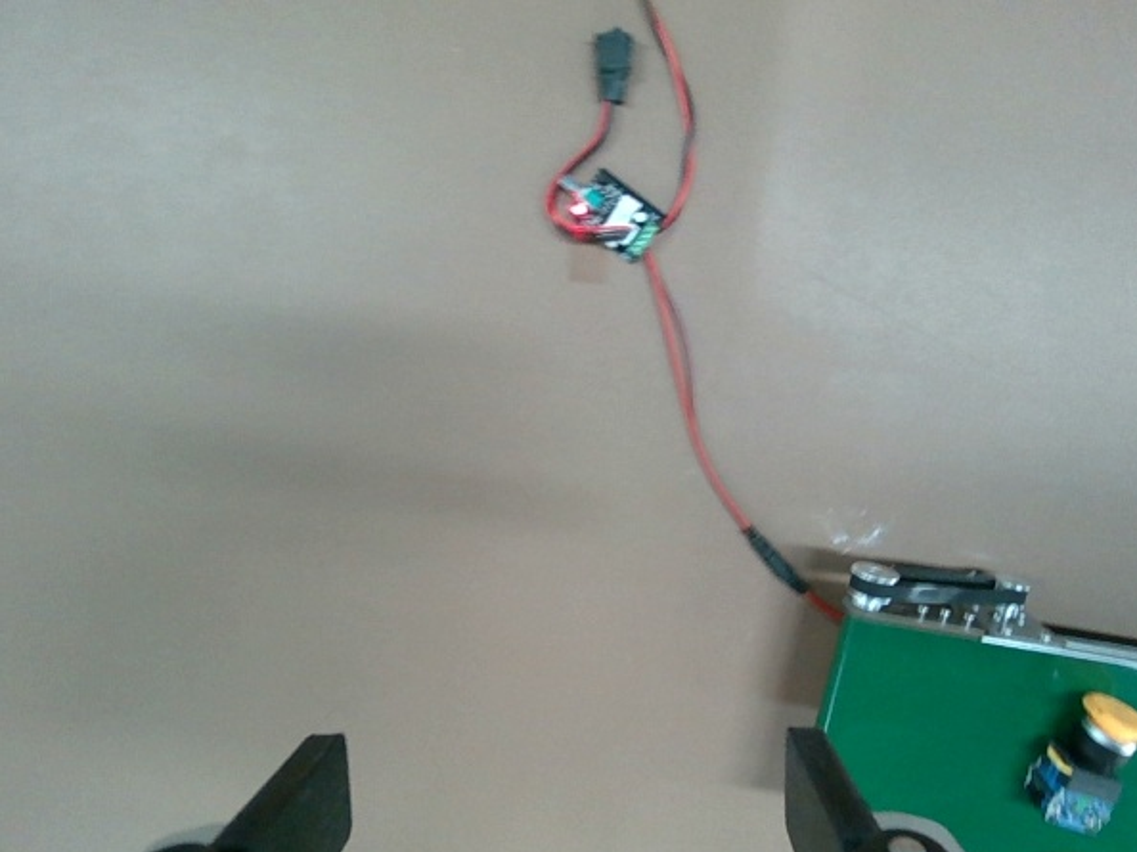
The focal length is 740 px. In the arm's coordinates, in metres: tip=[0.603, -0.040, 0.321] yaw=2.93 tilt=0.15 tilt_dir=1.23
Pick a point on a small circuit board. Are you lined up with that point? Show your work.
Small circuit board: at (605, 201)
Going straight down, the gripper lands at: (612, 441)
Error right in the picture ≈ 0.000 m
Error up in the picture ≈ 0.148 m
Picture right, in the arm's axes = (cos(yaw), sin(yaw)) = (cos(2.93), sin(2.93)) = (-0.978, 0.210)
Picture up, in the arm's axes = (-sin(yaw), cos(yaw)) = (-0.210, -0.978)
Move = error right × picture right + error up × picture up = 0.000 × (-0.978, 0.210) + 0.148 × (-0.210, -0.978) = (-0.031, -0.145) m
Target = tip + move = (0.603, -0.040) + (-0.031, -0.145) = (0.572, -0.185) m
Length of the move = √((-0.031)² + (-0.145)²) = 0.148 m
Lined up (within 0.02 m)? 0.148 ≥ 0.02, so no
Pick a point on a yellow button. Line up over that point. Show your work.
Yellow button: at (1120, 722)
Going straight down, the gripper lands at: (612, 441)
Error right in the picture ≈ 0.302 m
Error up in the picture ≈ -0.159 m
Picture right, in the arm's axes = (cos(yaw), sin(yaw)) = (cos(2.93), sin(2.93)) = (-0.978, 0.210)
Picture up, in the arm's axes = (-sin(yaw), cos(yaw)) = (-0.210, -0.978)
Move = error right × picture right + error up × picture up = 0.302 × (-0.978, 0.210) + (-0.159) × (-0.210, -0.978) = (-0.262, 0.219) m
Target = tip + move = (0.603, -0.040) + (-0.262, 0.219) = (0.341, 0.179) m
Length of the move = √((-0.262)² + 0.219²) = 0.341 m
Lined up to begin with (within 0.02 m)? 0.341 ≥ 0.02, so no
